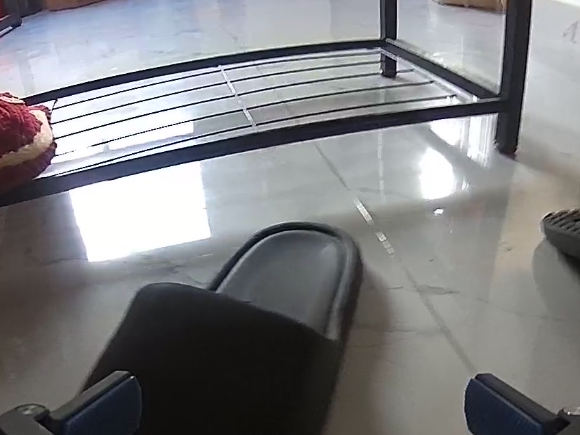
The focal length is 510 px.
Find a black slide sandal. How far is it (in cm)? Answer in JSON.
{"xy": [232, 330], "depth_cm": 22.3}
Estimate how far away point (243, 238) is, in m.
0.40
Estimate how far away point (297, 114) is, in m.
0.61
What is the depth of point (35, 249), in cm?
40.2
